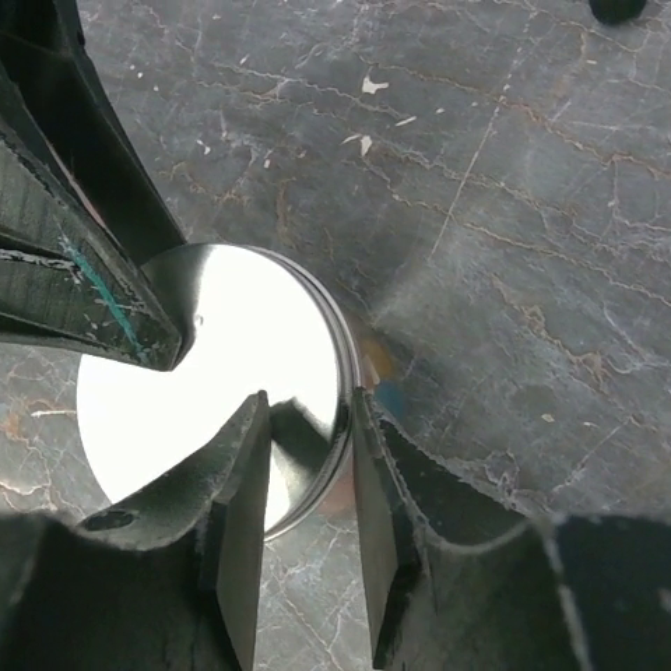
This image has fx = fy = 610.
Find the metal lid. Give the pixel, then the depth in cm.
(218,336), 16 centimetres
